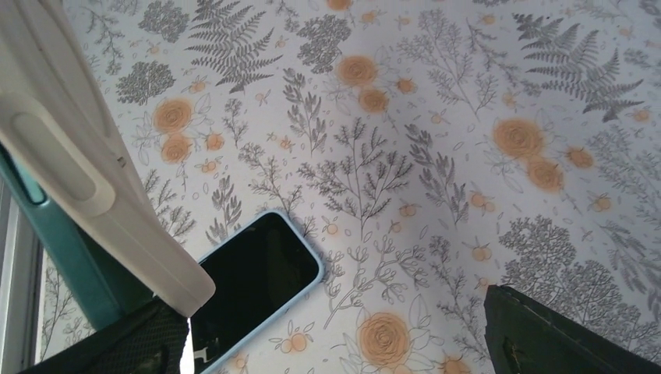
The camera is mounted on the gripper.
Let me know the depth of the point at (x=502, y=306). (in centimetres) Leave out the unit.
8.7

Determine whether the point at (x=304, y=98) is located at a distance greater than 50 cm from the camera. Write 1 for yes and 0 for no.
0

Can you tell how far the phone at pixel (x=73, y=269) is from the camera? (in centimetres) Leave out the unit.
7.8

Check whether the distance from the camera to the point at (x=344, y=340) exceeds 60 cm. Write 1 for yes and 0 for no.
0

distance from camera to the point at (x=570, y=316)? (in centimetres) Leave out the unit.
25.5

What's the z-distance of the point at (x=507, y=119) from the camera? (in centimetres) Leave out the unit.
32.2

